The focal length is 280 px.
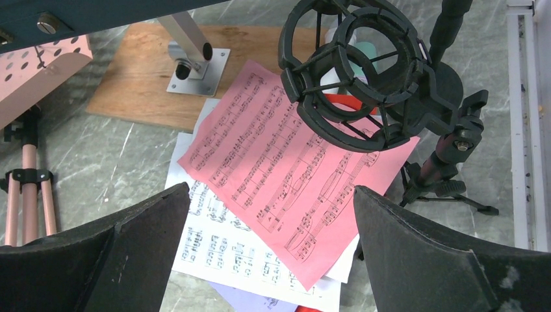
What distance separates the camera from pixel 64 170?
1.720ft

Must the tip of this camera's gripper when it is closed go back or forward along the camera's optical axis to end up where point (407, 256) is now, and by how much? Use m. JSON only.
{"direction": "back", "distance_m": 0.065}

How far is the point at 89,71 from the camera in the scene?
1.981ft

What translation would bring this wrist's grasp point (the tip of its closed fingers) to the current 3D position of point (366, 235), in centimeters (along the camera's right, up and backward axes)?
(4.4, -1.7, 2.4)

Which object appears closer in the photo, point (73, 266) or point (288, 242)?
point (73, 266)

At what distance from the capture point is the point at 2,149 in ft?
1.910

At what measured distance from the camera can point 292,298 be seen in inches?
13.68

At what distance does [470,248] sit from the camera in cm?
6.4

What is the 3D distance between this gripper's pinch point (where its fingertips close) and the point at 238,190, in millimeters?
270

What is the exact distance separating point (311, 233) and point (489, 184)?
23.4 cm

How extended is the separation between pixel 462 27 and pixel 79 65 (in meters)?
0.644

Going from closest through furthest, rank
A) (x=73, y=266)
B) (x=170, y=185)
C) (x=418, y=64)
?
(x=73, y=266) < (x=418, y=64) < (x=170, y=185)

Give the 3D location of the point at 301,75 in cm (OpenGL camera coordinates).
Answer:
(1.0, 4.1, -14.4)

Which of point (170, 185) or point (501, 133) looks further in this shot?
point (170, 185)

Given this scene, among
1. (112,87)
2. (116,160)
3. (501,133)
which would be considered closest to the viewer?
(501,133)

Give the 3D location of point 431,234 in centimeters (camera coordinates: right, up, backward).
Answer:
(4.3, -2.3, -7.9)

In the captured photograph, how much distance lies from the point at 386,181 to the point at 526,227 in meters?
0.188

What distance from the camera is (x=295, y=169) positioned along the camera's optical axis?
1.250 ft

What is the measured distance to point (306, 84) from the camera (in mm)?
143

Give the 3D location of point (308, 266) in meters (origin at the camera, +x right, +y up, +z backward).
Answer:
(0.032, -0.128, -0.323)

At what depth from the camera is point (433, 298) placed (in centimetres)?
7.0

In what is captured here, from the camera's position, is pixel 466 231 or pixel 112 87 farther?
pixel 112 87

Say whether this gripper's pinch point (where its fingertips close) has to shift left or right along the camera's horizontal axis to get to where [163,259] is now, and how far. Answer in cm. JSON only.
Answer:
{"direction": "left", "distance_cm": 4.3}

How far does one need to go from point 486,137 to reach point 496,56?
13.2cm

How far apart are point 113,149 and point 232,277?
0.327 metres

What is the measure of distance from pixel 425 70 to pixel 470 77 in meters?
0.309

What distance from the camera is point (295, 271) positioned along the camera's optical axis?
1.074 feet
